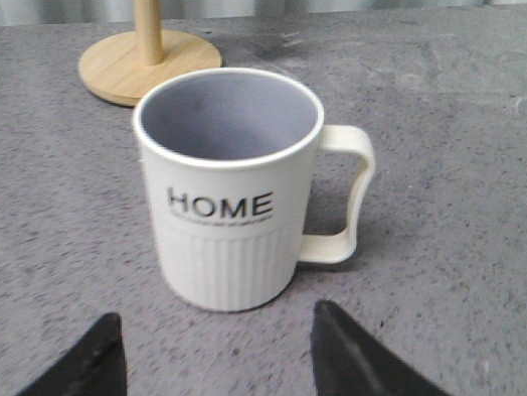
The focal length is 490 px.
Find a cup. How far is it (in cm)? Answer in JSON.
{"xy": [230, 138], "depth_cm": 24.3}
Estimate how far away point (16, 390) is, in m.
0.214
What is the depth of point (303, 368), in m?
0.218
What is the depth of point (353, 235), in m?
0.244
